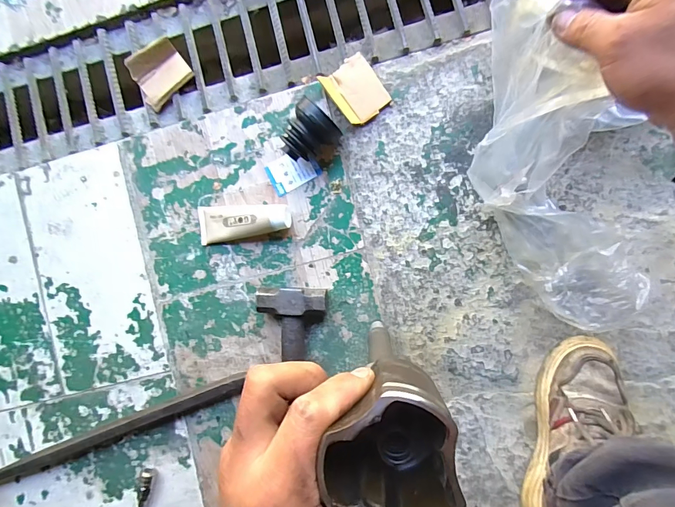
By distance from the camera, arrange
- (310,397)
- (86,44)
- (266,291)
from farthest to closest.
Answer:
(86,44) → (266,291) → (310,397)

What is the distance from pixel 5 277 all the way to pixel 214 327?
1.239 ft

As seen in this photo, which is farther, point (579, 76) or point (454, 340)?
point (454, 340)

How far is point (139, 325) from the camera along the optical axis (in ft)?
2.11

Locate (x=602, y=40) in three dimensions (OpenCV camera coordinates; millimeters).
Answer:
(185, -148, 271)

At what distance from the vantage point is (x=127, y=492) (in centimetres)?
65.0

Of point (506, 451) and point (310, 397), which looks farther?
point (506, 451)

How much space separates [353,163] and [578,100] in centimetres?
31.9

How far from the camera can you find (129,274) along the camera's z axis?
0.64 m

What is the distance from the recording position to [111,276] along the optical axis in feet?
2.12

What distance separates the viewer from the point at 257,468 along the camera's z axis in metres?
0.19

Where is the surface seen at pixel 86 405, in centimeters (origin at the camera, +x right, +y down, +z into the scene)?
(-42.6, 25.7, 65.7)

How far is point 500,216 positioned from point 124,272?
612mm

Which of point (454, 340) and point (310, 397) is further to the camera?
point (454, 340)

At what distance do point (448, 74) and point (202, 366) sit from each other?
61.2cm

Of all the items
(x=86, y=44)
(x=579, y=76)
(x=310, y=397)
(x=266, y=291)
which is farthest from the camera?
(x=86, y=44)

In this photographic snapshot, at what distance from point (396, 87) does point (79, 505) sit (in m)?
0.88

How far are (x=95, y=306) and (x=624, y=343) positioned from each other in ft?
2.78

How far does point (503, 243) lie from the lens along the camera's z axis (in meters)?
0.60

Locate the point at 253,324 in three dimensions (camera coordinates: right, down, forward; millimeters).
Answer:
(-136, 116, 628)

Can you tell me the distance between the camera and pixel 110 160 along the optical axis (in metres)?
0.65

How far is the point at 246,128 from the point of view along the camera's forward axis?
2.077ft

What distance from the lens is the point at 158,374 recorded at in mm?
645
